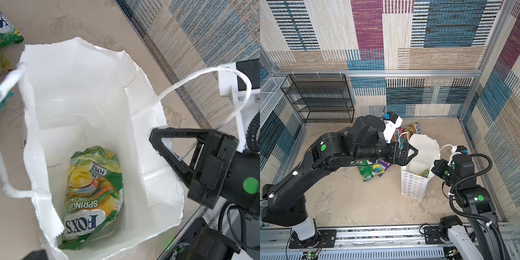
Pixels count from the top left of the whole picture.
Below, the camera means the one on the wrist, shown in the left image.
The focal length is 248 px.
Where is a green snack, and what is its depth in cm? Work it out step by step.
Location: (94, 193)
Opposite edges: (65, 195), (123, 202)
Apparent size = √((123 - 65)² + (202 - 195)²) = 58 px
Actual size ≈ 9.7 cm
Distance from the camera = focal length × actual size / apparent size = 248 × 9.7 / 58 = 41.5 cm
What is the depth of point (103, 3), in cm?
68.8
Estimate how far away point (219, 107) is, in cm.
68.0
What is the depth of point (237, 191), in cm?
24.6
